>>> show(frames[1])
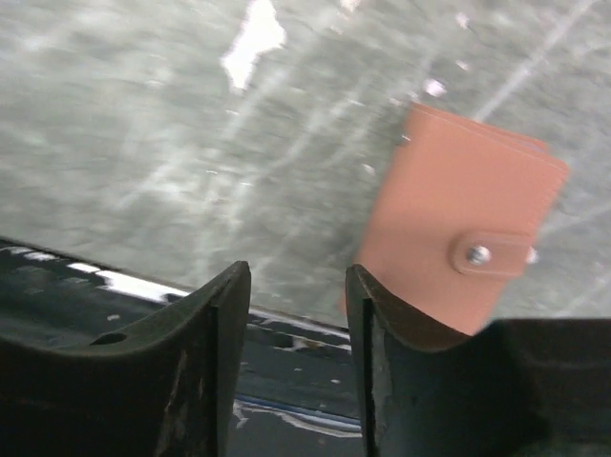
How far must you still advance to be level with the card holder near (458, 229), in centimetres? 2.7cm.
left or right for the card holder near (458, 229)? Right.
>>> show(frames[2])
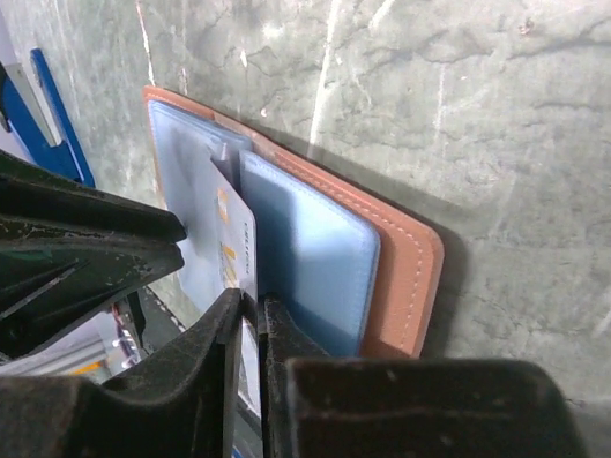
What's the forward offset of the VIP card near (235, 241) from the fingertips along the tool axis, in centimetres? 1.3cm.
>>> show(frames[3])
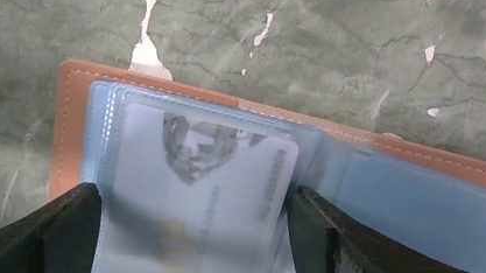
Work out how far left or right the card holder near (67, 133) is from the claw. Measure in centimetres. 4.8cm left.
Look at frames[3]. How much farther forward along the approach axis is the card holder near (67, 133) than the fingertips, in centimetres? 2.2cm.
